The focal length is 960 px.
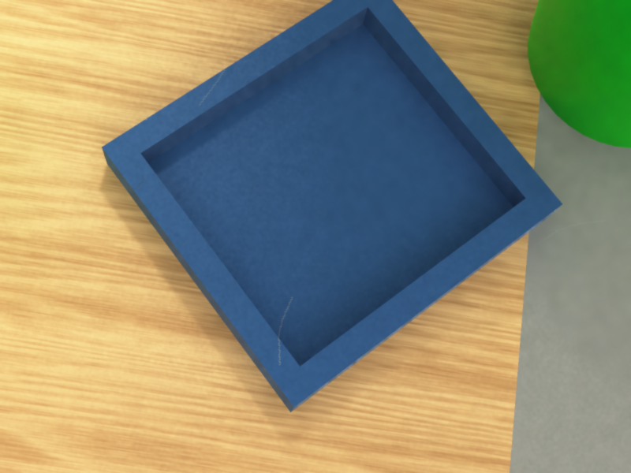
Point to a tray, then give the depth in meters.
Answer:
(329,189), 0.288 meters

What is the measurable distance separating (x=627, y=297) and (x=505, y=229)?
0.153 feet

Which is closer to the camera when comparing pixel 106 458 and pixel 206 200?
pixel 106 458

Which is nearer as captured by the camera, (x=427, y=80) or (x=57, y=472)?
(x=57, y=472)

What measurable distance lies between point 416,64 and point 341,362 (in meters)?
0.09

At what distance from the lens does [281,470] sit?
0.27 metres

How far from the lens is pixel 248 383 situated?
27.3 cm

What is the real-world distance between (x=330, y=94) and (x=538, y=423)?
0.385 ft

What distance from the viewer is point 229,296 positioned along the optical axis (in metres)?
0.27

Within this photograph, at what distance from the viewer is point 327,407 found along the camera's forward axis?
273mm

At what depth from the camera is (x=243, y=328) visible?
26.3cm

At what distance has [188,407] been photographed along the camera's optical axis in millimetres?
270

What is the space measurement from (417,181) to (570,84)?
5.3 cm

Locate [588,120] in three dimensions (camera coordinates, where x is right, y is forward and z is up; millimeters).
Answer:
(83, 293, 36)

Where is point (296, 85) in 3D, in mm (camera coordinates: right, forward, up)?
(-6, 297, 47)

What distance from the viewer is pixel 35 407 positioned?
26.6 centimetres

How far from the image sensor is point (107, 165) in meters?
0.29

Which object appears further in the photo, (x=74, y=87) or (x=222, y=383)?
(x=74, y=87)
